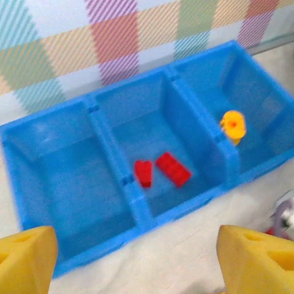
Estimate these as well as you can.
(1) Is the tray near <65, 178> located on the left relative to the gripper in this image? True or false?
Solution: true
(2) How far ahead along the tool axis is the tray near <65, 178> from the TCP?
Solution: ~31.5 cm
